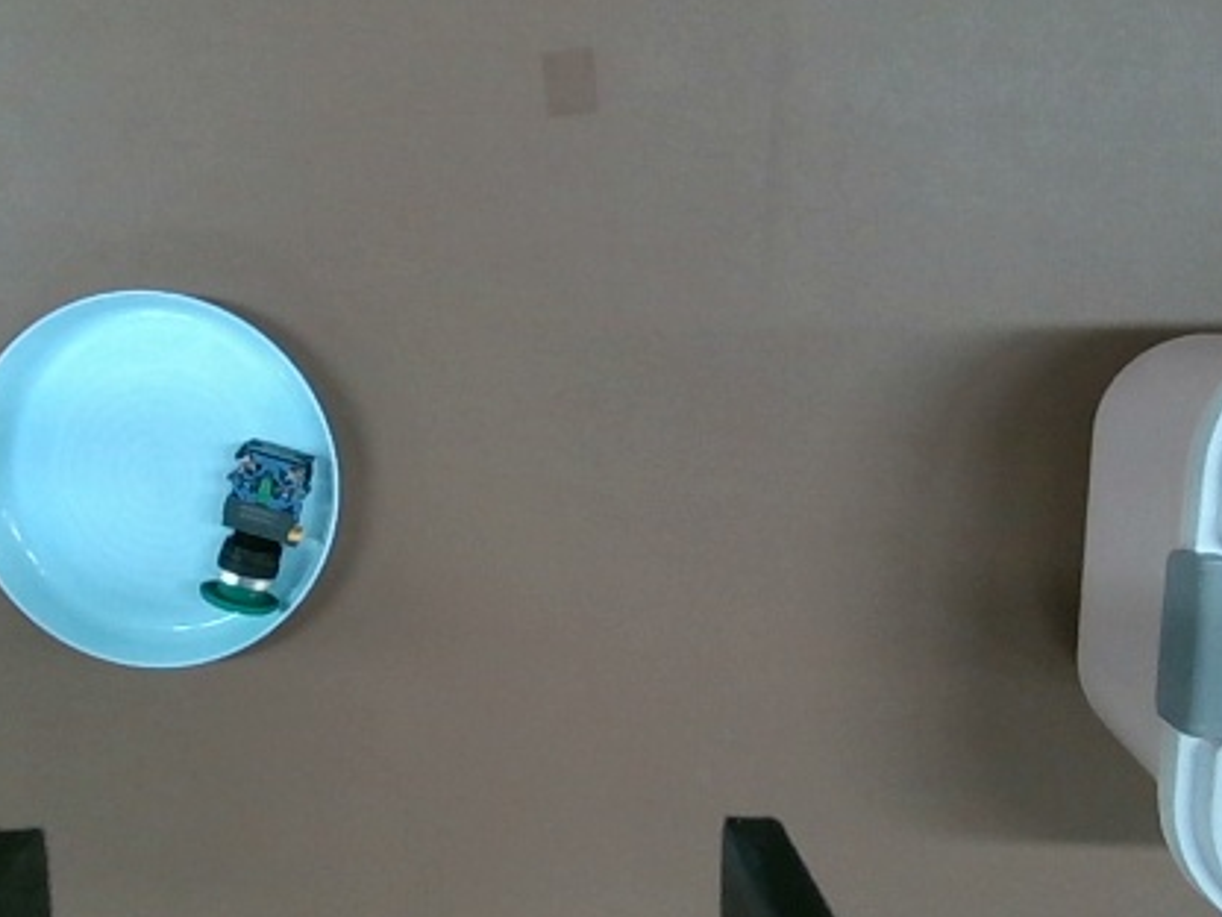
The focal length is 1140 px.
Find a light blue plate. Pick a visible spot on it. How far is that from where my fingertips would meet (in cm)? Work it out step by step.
Where the fingertips would meet: pixel (393, 843), depth ≈ 16.4 cm
Light blue plate: pixel (113, 415), depth ≈ 55.7 cm
Forward = object depth − fingertip depth = 55.7 − 16.4 = 39.3 cm
Right of the fingertips ≈ -16.2 cm
Down from the fingertips ≈ -6.1 cm
Straight-line distance = √(forward² + right² + down²) = √(39.3² + (-16.2)² + (-6.1)²) = 42.9 cm
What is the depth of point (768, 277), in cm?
52.7
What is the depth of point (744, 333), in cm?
53.1
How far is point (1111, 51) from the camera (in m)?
0.502
